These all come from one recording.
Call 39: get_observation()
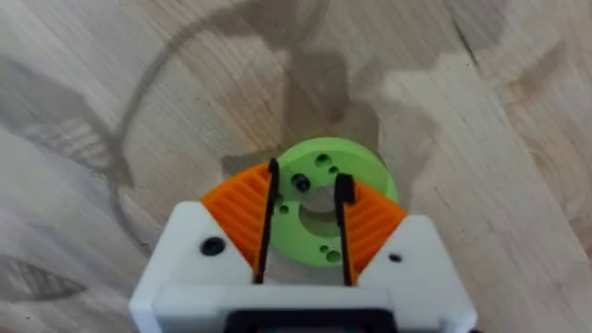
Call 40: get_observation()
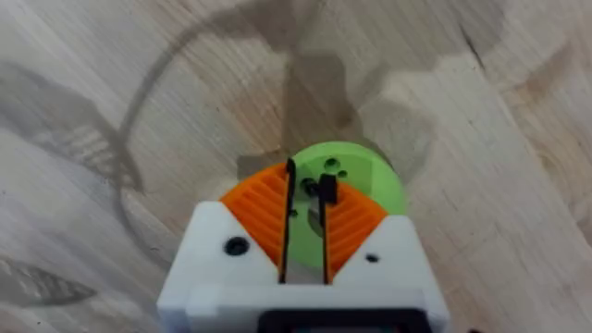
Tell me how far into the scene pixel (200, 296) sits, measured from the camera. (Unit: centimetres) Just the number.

11.1

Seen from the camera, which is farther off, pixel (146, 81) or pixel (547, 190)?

pixel (547, 190)

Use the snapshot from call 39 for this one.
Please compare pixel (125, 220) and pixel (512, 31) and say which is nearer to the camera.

pixel (512, 31)

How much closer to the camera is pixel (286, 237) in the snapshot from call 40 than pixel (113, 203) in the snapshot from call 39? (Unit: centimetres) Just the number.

7.4

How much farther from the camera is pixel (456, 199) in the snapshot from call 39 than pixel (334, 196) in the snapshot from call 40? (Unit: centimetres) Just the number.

5.8

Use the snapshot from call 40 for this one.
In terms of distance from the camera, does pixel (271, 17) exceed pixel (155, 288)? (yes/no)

no

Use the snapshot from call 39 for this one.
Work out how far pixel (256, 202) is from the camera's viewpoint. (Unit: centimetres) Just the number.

16.8

